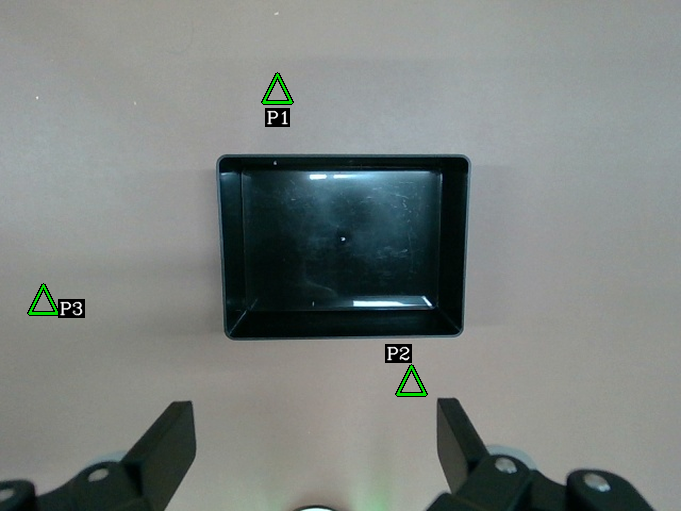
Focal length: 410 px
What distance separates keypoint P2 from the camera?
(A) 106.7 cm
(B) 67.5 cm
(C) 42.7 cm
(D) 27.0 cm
B
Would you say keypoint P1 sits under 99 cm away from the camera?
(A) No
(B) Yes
B
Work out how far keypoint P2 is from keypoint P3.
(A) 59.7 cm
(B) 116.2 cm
A
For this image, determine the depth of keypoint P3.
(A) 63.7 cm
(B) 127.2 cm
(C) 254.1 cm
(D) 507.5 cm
A
